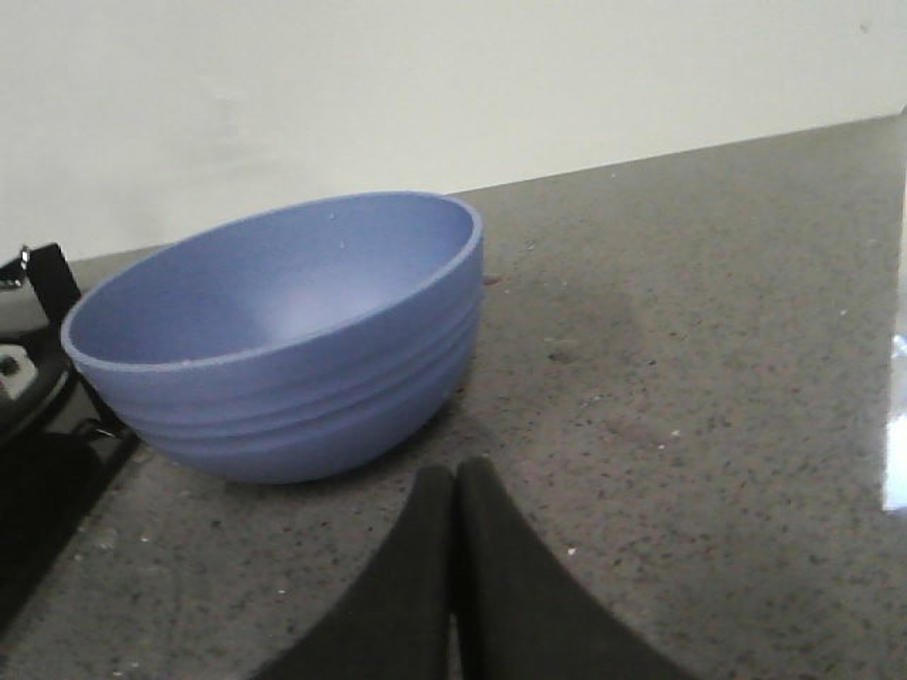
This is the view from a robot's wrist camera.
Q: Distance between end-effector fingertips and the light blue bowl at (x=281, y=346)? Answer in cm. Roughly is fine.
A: Estimated at 9 cm.
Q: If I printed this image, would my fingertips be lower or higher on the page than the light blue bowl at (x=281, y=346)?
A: In the image, the fingertips appear lower than the light blue bowl at (x=281, y=346).
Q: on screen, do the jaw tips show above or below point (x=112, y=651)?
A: The jaw tips appear above point (x=112, y=651) in the image.
